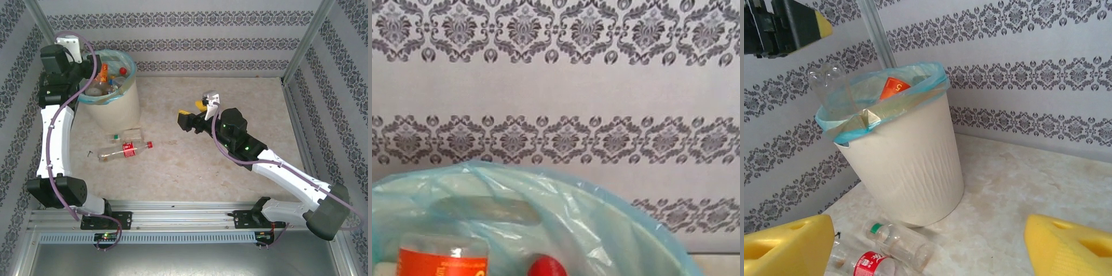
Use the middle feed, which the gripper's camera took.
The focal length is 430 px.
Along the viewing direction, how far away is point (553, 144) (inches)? 19.6 inches
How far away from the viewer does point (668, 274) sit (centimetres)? 26.4 centimetres
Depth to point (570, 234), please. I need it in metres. 0.314 metres
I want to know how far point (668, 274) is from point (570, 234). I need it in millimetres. 76 millimetres
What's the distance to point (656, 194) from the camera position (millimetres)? 579 millimetres
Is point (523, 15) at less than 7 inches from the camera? nope
